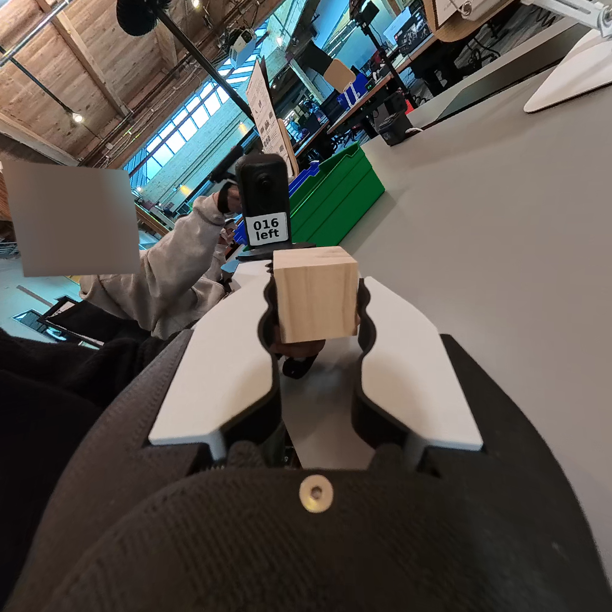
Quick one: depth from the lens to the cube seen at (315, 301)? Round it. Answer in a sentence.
It's about 5 inches away.

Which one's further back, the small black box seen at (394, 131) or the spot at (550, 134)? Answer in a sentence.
The small black box seen at (394, 131) is the more distant one.

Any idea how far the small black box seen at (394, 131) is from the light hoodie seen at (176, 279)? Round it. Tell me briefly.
Somewhere around 24 inches.

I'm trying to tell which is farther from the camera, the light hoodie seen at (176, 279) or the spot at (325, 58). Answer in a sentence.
I'd go with the spot at (325, 58).

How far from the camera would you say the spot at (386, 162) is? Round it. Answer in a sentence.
I'd estimate 26 inches.

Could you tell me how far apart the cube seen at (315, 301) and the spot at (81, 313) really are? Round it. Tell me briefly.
Estimated: 54 inches.

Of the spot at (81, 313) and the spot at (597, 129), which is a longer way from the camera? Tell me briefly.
the spot at (81, 313)

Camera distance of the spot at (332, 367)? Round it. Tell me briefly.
12 inches or so.

